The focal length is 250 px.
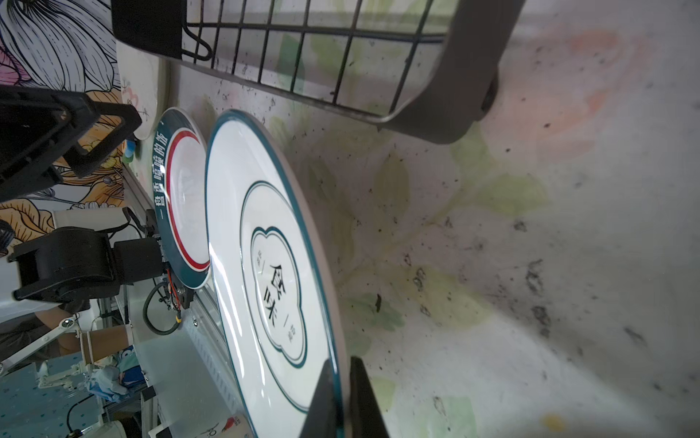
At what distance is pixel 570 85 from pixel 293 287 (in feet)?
0.48

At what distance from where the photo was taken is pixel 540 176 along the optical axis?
100 millimetres

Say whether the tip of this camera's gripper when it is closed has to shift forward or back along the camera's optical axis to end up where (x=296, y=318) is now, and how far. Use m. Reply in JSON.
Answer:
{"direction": "forward", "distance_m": 0.045}

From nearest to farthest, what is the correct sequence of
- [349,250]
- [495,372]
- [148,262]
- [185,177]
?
[495,372] < [349,250] < [185,177] < [148,262]

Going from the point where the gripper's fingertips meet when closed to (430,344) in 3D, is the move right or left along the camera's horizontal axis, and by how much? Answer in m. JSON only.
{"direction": "right", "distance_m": 0.051}

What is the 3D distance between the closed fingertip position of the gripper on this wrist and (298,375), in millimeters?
61

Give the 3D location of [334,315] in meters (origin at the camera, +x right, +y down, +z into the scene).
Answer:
(-0.003, 0.023, 0.071)

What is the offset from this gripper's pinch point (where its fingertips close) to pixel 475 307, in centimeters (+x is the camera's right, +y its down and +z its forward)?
(6.7, -1.5, 2.8)

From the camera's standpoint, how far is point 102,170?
0.55m

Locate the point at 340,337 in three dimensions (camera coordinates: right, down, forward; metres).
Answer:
(-0.001, 0.029, 0.071)

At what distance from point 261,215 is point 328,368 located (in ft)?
0.32

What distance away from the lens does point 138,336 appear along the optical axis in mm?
694

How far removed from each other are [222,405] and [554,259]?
0.43 meters

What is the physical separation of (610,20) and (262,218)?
166mm

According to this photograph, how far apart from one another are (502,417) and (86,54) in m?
0.76

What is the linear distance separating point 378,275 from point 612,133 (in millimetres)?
117

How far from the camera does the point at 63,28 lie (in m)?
0.42

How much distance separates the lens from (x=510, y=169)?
10.6 centimetres

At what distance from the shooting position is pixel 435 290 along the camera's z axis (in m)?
0.13

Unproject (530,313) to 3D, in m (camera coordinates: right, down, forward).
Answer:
(0.083, 0.033, 0.108)

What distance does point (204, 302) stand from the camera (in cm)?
34.5

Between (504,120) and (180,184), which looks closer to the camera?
(504,120)

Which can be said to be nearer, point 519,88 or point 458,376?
point 519,88

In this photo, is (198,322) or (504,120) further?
(198,322)

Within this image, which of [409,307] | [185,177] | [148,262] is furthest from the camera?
[148,262]

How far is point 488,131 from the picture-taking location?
109 millimetres

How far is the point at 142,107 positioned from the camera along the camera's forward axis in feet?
1.24
